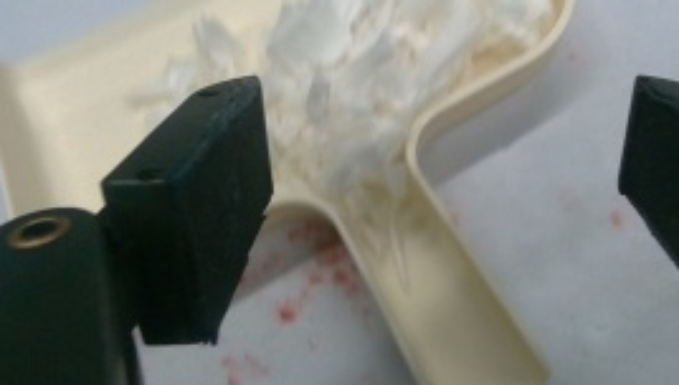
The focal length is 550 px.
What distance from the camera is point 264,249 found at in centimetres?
16.2

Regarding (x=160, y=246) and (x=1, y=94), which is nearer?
(x=160, y=246)

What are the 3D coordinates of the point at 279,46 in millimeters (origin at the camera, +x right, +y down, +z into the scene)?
(-16, -41, 156)

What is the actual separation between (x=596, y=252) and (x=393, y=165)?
0.059 m

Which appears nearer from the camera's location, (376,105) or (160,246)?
(160,246)

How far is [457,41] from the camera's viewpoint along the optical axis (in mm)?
144

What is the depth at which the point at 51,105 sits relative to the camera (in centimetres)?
19.7

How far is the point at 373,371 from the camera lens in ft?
0.473

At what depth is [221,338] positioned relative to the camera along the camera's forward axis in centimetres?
15.6

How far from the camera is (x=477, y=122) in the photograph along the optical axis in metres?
0.162

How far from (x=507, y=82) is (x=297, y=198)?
0.067 m

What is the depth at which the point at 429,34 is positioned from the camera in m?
0.148

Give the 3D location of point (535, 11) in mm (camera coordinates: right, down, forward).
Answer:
(55, -51, 146)

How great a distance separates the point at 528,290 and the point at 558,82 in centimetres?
6.5

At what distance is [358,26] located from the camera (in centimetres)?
15.6

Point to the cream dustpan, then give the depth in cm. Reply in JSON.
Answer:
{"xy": [84, 105], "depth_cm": 19.5}

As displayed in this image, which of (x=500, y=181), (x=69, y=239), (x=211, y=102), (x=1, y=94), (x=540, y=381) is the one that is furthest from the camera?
(x=1, y=94)

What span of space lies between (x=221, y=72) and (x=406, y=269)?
9.1cm
